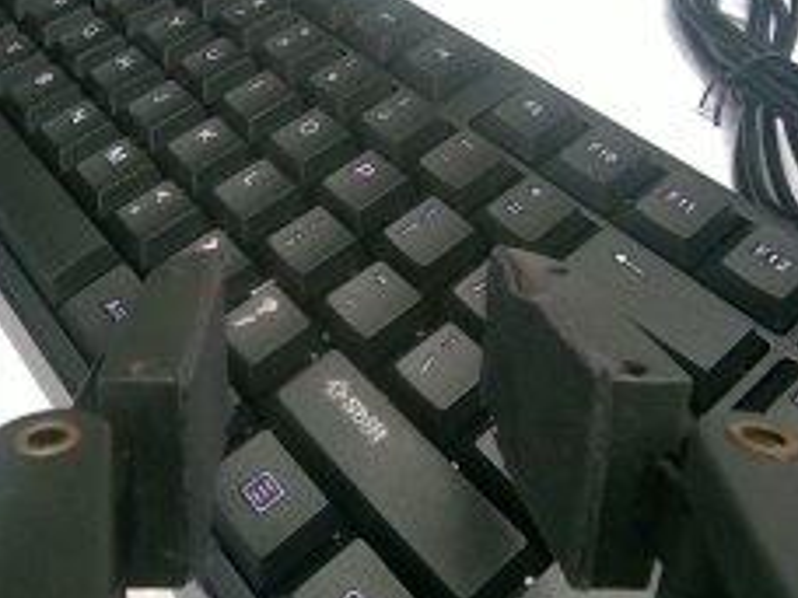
Assuming x increases rightward, does the space bar have a smaller x-coordinate than the image's centre pixel?
yes
If a push sent the shift key @ (442, 536) sliding away from the space bar, which direction would it head from the camera's viewpoint, right or left?
right
Rejecting the object shown lower in the frame, which of the shift key @ (442, 536) or the space bar would be chosen?
the space bar
